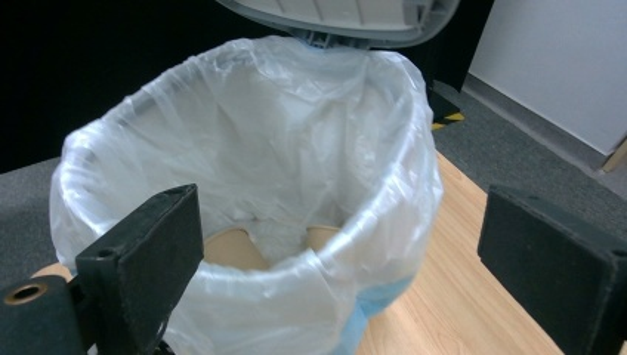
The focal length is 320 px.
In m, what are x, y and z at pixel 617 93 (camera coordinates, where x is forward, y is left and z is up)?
(1.126, -1.074, 0.293)

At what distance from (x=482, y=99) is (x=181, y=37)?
1.416 metres

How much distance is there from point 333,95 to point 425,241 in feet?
0.435

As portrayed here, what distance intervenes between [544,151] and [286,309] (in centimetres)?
157.6

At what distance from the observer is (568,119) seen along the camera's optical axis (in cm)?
129.6

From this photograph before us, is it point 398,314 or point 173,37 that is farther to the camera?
point 173,37

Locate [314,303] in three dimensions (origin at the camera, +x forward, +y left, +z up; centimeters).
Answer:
(14.3, -0.1, -5.6)

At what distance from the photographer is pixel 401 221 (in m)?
0.164

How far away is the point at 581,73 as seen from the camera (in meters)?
1.196

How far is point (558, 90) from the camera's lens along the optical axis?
1.292 meters

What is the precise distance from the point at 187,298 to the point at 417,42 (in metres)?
0.203

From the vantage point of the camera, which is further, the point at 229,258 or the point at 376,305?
the point at 229,258

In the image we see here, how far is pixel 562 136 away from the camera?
1.328 m

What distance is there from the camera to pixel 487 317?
0.342m

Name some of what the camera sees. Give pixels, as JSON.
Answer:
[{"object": "clear plastic bag", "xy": [281, 133]}]

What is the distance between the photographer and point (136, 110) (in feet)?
0.731

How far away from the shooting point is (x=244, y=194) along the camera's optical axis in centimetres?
36.4

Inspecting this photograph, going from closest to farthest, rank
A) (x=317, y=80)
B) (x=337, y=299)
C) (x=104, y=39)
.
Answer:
(x=337, y=299)
(x=317, y=80)
(x=104, y=39)
